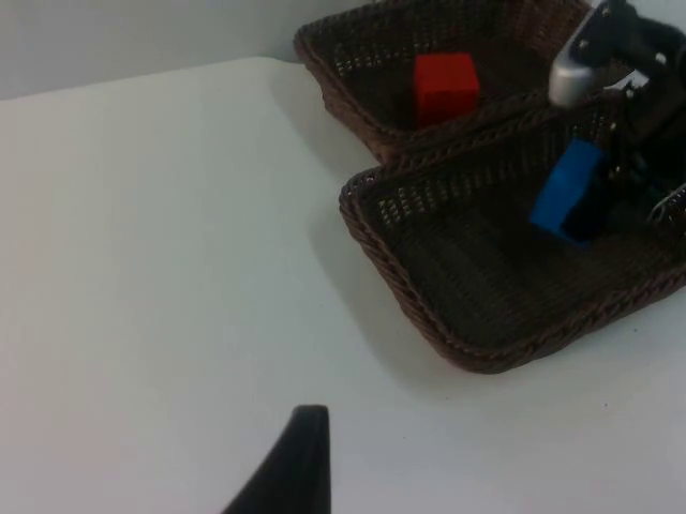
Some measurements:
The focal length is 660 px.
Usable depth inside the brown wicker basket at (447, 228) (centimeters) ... 4.9 centimeters
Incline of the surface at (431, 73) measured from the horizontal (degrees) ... 2 deg
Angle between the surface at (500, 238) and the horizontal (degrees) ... 1 deg
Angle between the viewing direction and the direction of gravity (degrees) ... 39 deg
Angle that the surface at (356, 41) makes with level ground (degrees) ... 73 deg
